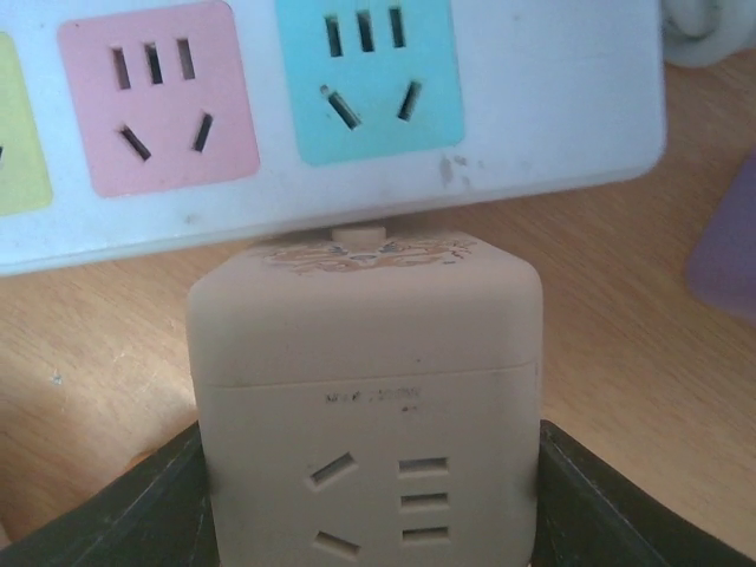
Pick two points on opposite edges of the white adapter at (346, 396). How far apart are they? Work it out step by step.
Real span ≈ 5.1 cm
Opposite edges: (196, 396), (539, 396)
Apparent span = 539 - 196 = 343 px
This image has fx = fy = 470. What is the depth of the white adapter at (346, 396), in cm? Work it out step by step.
Depth = focal length × real span / apparent span = 470 × 5.1 / 343 = 7.0 cm
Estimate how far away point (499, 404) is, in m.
0.067
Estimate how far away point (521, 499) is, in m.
0.074
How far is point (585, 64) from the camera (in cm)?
9.2
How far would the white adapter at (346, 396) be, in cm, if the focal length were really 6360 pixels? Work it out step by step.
Depth = focal length × real span / apparent span = 6360 × 5.1 / 343 = 94.6 cm
